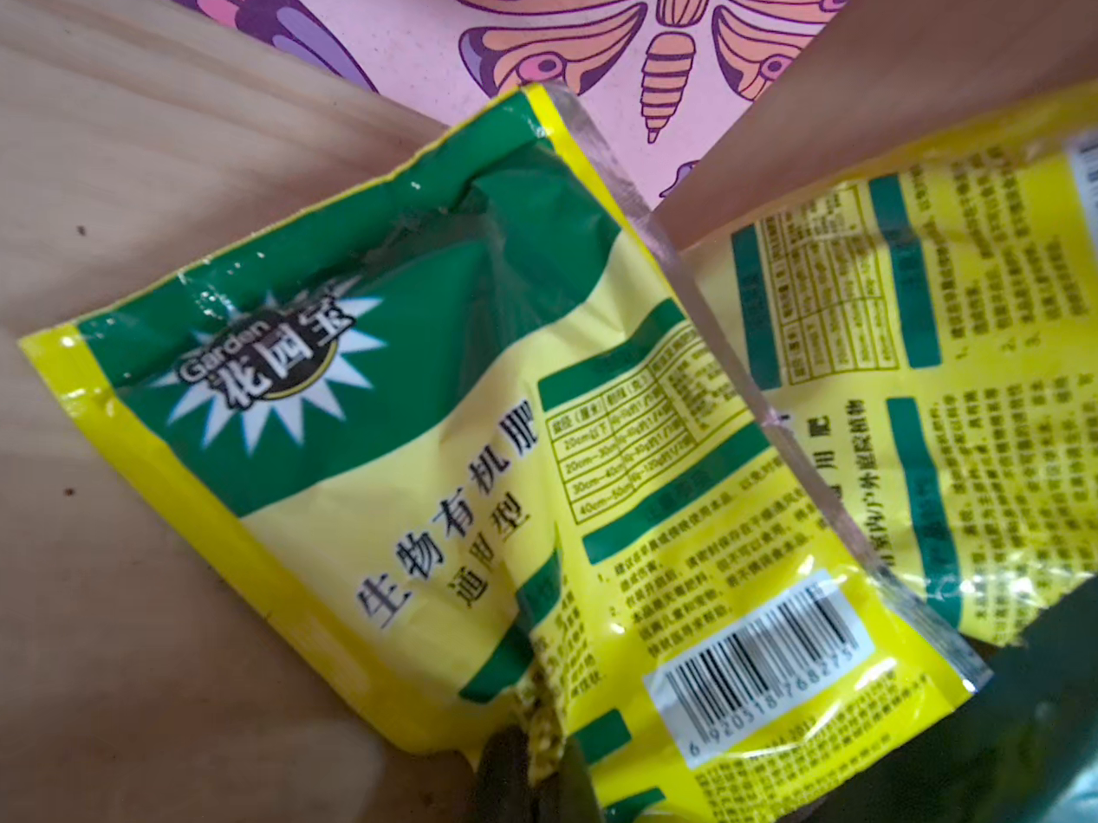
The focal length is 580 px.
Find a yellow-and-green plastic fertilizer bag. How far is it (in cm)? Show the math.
Position in the image: (426, 411)
Edges: (304, 657), (719, 359)
Size in the image = sqrt((719 - 304)^2 + (657 - 359)^2) = 511 px
Actual size ≈ 7.9 cm
Depth = focal length * actual size / size in the image = 580 * 7.9 / 511 = 9.0 cm
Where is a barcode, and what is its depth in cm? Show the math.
Position in the image: (773, 660)
Edges: (666, 725), (854, 611)
Size in the image = sqrt((854 - 666)^2 + (725 - 611)^2) = 220 px
Actual size ≈ 3.4 cm
Depth = focal length * actual size / size in the image = 580 * 3.4 / 220 = 9.0 cm
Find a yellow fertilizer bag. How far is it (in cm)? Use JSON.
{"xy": [1062, 328], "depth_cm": 10.3}
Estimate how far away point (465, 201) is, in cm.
10.5
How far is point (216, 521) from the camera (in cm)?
8.6
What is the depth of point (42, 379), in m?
0.084
